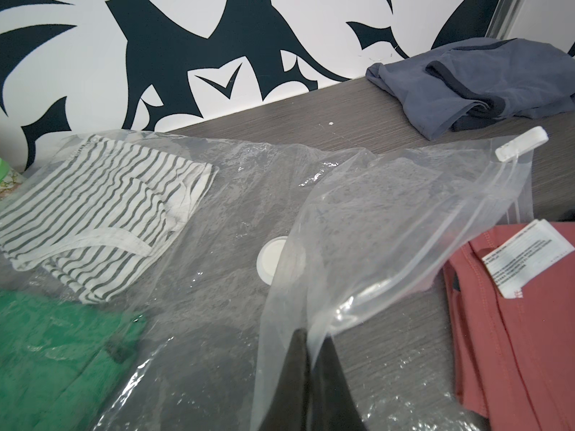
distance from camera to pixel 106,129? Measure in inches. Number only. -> 18.4
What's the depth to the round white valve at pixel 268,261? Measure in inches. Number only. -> 10.5
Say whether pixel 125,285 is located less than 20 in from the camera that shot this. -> Yes
